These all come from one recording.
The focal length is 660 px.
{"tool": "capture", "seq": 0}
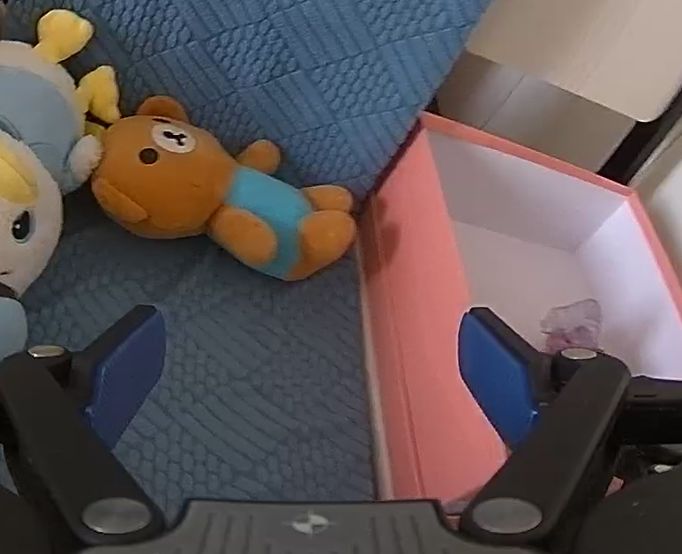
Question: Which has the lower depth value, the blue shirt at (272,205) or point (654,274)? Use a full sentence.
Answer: Weighing the blue shirt at (272,205) against point (654,274) for camera distance, the nearer is the blue shirt at (272,205).

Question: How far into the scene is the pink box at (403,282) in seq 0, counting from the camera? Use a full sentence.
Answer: Along the camera's viewing axis, the pink box at (403,282) in seq 0 is 569 mm out.

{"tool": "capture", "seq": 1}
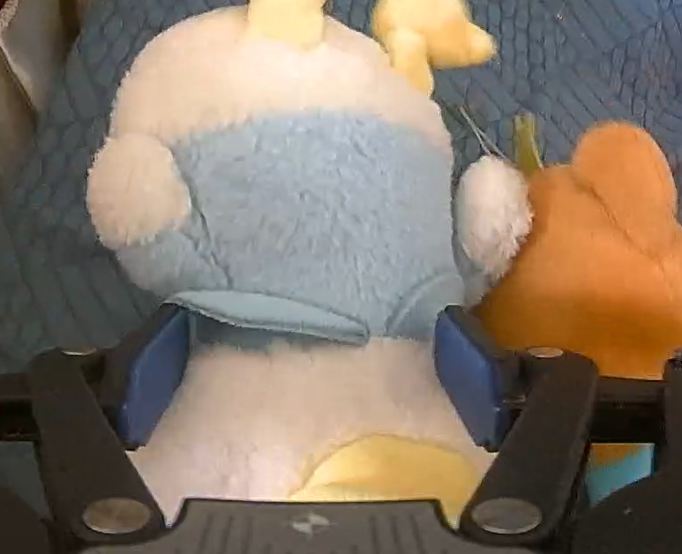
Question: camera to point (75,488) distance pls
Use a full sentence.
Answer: From the lens, point (75,488) is about 69 mm away.

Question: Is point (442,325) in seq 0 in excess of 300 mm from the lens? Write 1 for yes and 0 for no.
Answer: 1

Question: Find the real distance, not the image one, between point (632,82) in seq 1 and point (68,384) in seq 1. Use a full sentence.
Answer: The segment joining point (632,82) in seq 1 and point (68,384) in seq 1 has a length of 356 mm.

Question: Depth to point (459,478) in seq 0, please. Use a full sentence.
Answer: Point (459,478) in seq 0 appears at a camera distance of 440 mm.

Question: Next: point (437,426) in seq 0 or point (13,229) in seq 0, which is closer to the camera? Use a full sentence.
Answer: Depth-wise, of point (437,426) in seq 0 and point (13,229) in seq 0, the nearer is point (13,229) in seq 0.

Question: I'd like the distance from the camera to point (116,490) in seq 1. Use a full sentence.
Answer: Point (116,490) in seq 1 sits 69 mm from the camera.

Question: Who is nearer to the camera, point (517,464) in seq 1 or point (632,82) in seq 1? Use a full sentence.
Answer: Between point (517,464) in seq 1 and point (632,82) in seq 1, the one closer to the camera is point (517,464) in seq 1.

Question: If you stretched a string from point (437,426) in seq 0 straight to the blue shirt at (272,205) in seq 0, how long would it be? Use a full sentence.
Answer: The distance of point (437,426) in seq 0 from the blue shirt at (272,205) in seq 0 is about 216 mm.

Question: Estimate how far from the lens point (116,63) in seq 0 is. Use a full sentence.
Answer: Along the camera's viewing axis, point (116,63) in seq 0 is 521 mm out.

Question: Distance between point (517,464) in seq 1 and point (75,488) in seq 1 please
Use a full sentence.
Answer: The distance of point (517,464) in seq 1 from point (75,488) in seq 1 is about 51 mm.

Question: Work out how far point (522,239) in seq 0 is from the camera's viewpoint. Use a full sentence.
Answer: Along the camera's viewing axis, point (522,239) in seq 0 is 774 mm out.

